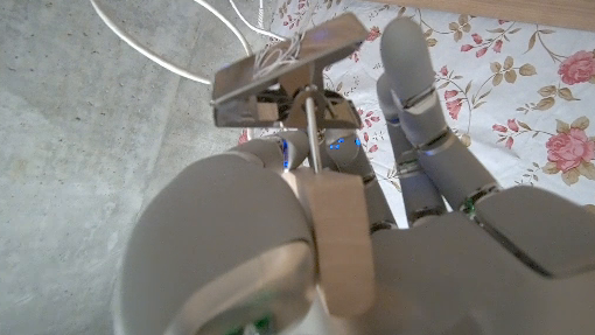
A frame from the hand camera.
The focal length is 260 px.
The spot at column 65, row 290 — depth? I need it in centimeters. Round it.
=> It's roughly 97 cm from the lens.
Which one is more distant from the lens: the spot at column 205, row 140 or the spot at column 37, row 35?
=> The spot at column 205, row 140 is more distant.
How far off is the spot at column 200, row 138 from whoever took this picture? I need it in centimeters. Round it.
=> I'd say 104 cm.
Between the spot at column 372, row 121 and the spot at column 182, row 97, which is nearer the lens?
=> the spot at column 372, row 121
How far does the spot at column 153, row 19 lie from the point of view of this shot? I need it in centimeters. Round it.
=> 79 cm from the camera.
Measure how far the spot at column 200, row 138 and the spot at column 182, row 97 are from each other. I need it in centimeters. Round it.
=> Around 16 cm.
